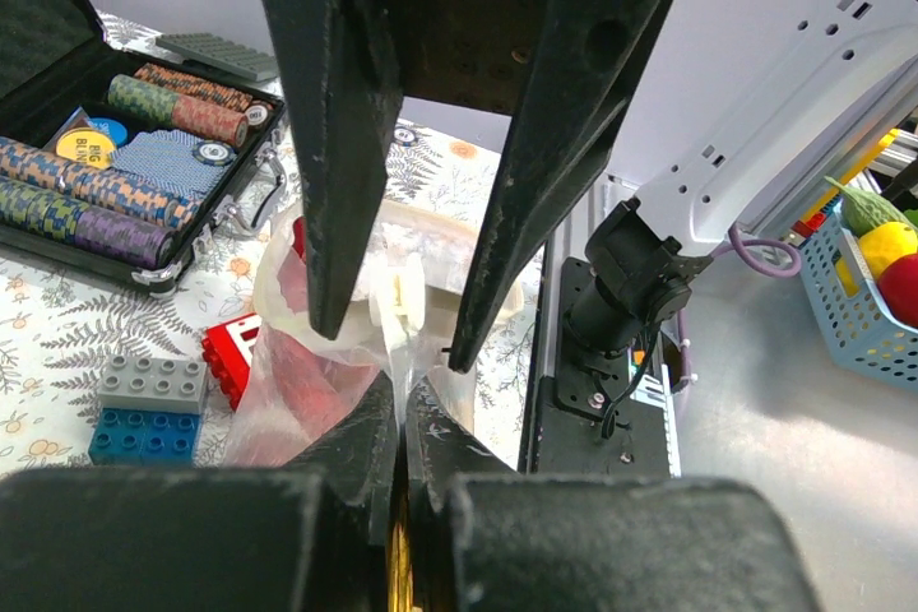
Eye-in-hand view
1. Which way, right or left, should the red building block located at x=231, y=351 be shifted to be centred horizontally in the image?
Right
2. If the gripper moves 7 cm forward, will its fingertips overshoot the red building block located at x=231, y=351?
No
